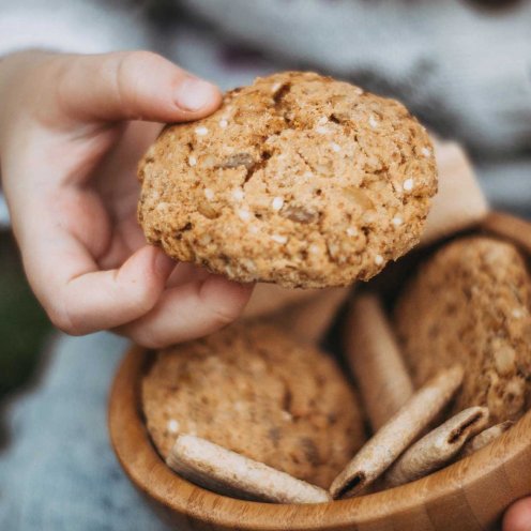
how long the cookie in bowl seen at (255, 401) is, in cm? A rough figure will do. Approx. 6 cm
